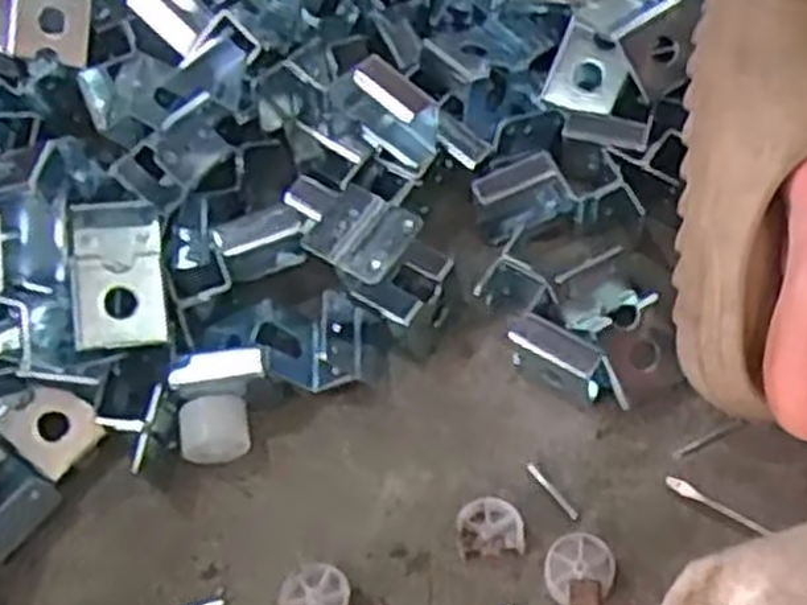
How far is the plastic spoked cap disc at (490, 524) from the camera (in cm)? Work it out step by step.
Edge pixels: (455, 526), (525, 526)
Physical size ≈ 3.6 cm
Size in the image = 525 - 455 = 70 px
Focal length ≈ 1050 px
Distance = focal length * physical size / size in the image = 1050 * 3.6 / 70 = 54.0 cm
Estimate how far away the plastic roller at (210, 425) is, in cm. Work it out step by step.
Edge pixels: (178, 430), (250, 430)
Physical size ≈ 3.9 cm
Size in the image = 250 - 178 = 72 px
Distance = focal length * physical size / size in the image = 1050 * 3.9 / 72 = 56.9 cm
